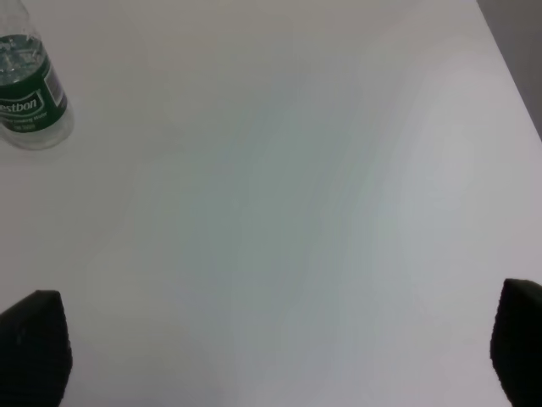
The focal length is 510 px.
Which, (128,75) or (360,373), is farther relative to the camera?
(128,75)

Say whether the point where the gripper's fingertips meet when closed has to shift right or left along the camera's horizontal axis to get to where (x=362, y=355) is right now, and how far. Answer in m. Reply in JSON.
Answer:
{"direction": "right", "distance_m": 0.056}

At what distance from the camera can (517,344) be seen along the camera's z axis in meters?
0.113

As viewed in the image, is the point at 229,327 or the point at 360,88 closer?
the point at 229,327

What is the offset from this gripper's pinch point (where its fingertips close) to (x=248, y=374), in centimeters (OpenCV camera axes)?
(-1.7, 7.4, 20.1)

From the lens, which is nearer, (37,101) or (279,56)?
(37,101)

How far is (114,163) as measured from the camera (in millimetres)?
402

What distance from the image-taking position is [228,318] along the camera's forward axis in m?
0.341

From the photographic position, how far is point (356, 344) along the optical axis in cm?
33.6

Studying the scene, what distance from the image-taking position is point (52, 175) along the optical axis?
0.391m

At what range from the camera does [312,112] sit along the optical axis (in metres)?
0.451

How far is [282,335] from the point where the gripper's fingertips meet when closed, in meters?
0.224

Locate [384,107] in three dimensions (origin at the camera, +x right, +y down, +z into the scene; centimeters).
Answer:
(10.5, -8.9, 46.2)

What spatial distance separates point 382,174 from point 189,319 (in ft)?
0.639

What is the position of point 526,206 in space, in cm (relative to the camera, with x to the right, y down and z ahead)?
(20.4, 0.0, 40.8)

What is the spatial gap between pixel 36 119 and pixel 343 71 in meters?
0.271

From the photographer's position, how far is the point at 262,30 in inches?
20.01

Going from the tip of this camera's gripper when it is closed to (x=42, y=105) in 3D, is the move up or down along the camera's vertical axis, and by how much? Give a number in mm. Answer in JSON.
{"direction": "up", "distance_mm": 101}

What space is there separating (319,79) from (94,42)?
0.211 meters

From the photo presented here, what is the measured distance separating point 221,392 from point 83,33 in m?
0.354

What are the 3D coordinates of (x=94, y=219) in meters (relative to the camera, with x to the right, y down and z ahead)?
(-0.127, 0.009, 0.373)

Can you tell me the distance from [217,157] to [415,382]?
0.221 meters

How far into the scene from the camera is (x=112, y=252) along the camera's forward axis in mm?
360

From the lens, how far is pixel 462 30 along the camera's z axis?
53.2 cm
